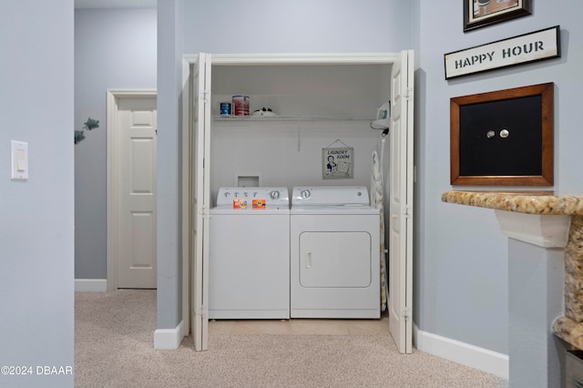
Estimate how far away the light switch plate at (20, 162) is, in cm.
104.3
